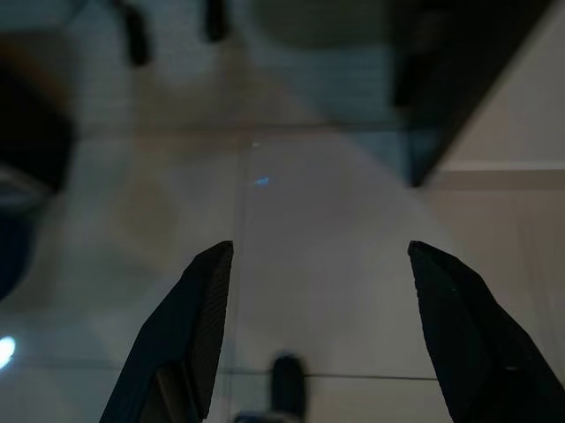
Question: Depth of point (238,343) from the viewer, in metres? Use a full sentence.
Answer: In camera coordinates, point (238,343) has a depth of 0.670 meters.

Question: please estimate depth for point (516,241)
(in metres) Use a full sentence.
Answer: From where the picture was taken, point (516,241) is about 0.706 meters away.

Question: delta depth point (238,37) vs point (259,406), in metres? Use a full sentence.
Answer: The range offset of point (238,37) beyond point (259,406) is 0.291 meters.

